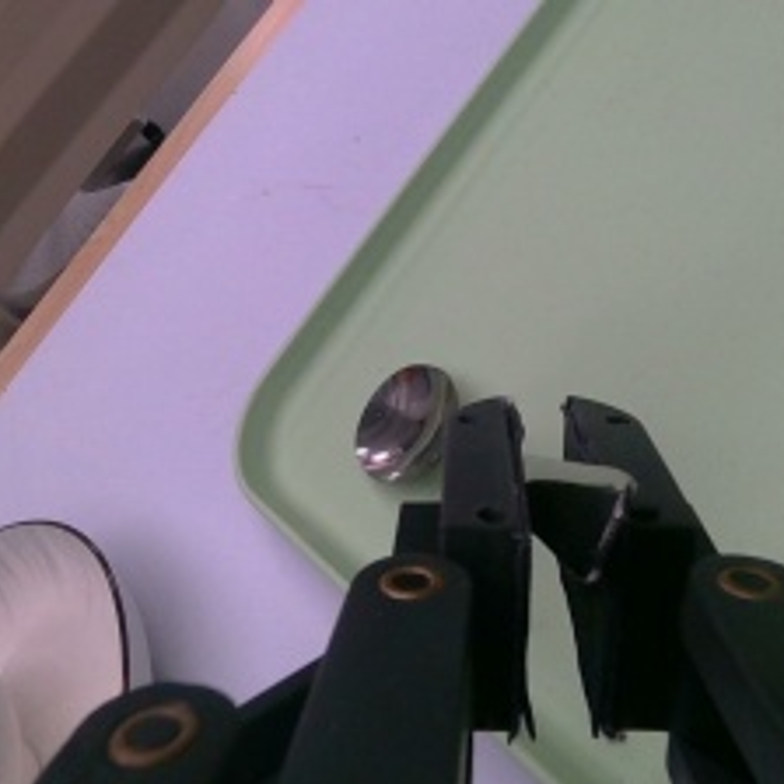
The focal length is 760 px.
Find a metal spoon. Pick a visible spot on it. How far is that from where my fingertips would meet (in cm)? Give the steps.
Where the fingertips would meet: pixel (524, 470), depth: about 11.4 cm
Metal spoon: pixel (411, 411), depth: about 21.3 cm
Ahead = object depth - fingertip depth = 21.3 - 11.4 = 9.9 cm
Right of the fingertips: about -2.3 cm
Down from the fingertips: about -1.0 cm
Total distance = sqrt(ahead^2 + right^2 + down^2) = sqrt(9.9^2 + (-2.3)^2 + (-1.0)^2) = 10.2 cm
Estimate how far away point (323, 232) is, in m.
0.301
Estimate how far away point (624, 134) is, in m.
0.235
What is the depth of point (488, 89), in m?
0.270
